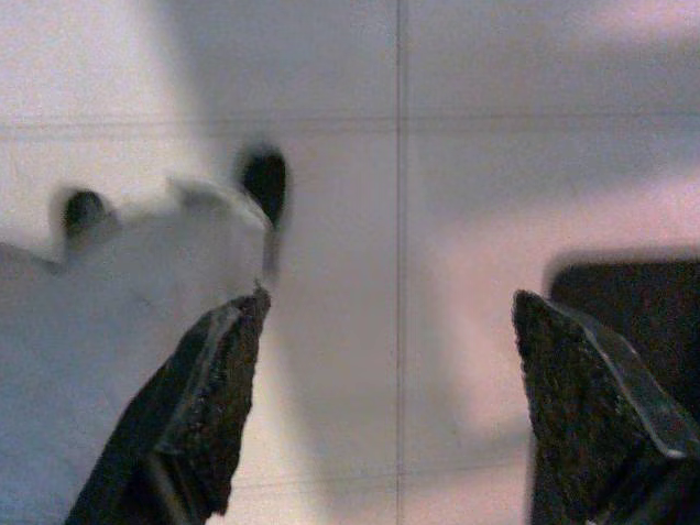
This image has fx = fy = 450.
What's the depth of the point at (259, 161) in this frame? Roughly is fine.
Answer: About 0.59 m from the camera.
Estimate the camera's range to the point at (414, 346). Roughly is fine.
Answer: Its depth is about 0.69 m.
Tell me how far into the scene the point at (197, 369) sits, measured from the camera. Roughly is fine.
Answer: Estimated at 0.08 m.
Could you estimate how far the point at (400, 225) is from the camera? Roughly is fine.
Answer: The camera is 0.64 m from the point at (400, 225).
